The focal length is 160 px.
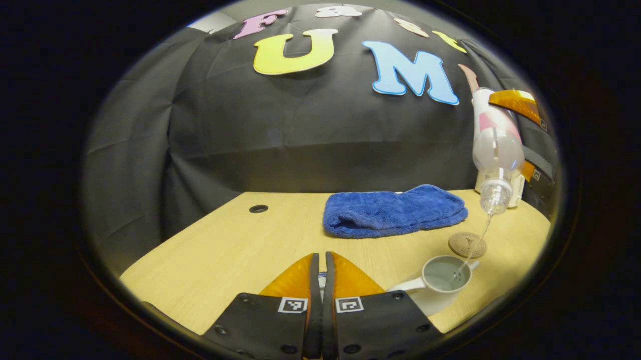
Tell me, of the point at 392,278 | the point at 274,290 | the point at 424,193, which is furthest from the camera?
the point at 424,193

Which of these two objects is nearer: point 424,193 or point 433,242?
point 433,242

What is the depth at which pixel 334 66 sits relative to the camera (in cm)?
41.0

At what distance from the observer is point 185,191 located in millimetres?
540

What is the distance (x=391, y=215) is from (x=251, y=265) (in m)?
0.294

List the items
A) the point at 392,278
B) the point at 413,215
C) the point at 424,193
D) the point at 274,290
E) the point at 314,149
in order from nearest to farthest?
the point at 274,290 < the point at 392,278 < the point at 413,215 < the point at 424,193 < the point at 314,149

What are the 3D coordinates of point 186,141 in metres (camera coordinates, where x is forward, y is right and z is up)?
(0.541, -0.641, 0.230)

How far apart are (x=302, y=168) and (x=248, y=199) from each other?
0.759 feet

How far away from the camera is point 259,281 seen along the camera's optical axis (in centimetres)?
18.4

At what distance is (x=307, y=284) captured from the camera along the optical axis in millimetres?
70

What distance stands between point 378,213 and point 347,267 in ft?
0.860

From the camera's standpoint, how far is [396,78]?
1.304ft

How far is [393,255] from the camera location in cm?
22.7

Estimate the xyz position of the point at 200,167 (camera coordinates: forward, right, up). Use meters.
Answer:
(0.582, -0.554, 0.088)

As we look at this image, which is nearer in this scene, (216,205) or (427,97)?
(427,97)

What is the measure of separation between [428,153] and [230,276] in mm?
667

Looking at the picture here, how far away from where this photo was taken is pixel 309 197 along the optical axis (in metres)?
0.529

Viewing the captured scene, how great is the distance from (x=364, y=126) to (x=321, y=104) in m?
0.163

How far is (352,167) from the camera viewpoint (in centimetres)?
52.1

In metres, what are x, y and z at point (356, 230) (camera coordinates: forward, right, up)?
(0.299, 0.071, -0.105)

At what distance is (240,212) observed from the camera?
0.429m

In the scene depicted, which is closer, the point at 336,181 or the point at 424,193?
the point at 424,193

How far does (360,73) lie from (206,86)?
25.63 inches
